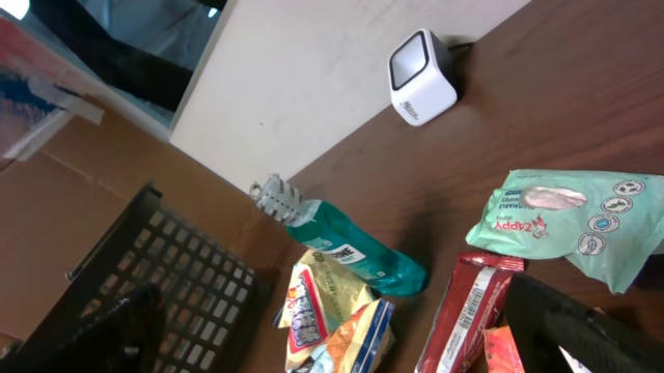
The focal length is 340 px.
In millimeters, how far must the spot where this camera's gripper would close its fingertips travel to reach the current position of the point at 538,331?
52

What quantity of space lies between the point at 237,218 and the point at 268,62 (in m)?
0.560

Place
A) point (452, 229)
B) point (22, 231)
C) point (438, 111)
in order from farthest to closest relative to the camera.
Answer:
point (22, 231) > point (438, 111) > point (452, 229)

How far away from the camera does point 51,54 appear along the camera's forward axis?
34.78 inches

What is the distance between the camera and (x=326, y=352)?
0.293m

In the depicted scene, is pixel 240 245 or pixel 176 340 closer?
pixel 176 340

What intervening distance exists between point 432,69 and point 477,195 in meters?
0.194

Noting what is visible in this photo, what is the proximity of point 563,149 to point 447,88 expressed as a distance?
0.194m

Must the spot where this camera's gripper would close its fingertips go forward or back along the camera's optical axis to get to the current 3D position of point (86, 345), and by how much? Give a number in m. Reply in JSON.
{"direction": "back", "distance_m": 0.029}

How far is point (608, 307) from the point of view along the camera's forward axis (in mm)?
193

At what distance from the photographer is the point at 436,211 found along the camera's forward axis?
365 mm

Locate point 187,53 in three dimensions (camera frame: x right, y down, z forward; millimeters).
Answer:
(-328, -305, 774)

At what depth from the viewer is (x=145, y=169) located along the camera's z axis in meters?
0.954

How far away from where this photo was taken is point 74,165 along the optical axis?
0.845 meters

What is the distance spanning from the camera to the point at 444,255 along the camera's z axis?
0.319m

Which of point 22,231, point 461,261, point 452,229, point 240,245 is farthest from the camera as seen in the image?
point 240,245

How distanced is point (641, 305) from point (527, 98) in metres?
0.233

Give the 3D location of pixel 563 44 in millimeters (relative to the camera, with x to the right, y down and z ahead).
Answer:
(249, -150, 354)

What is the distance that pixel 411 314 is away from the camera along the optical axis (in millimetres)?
311

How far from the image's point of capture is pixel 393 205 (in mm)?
441

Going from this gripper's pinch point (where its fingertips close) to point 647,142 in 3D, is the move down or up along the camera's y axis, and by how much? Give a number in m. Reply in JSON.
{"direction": "up", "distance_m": 0.064}

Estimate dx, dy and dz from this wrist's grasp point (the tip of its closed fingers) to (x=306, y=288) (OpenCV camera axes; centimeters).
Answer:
(-2.3, 7.4, 25.9)

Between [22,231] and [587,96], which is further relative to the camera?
[22,231]

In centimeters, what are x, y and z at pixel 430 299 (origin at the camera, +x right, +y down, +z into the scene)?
(9.1, 10.3, 30.2)

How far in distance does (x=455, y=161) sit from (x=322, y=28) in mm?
362

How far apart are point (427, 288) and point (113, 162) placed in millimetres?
913
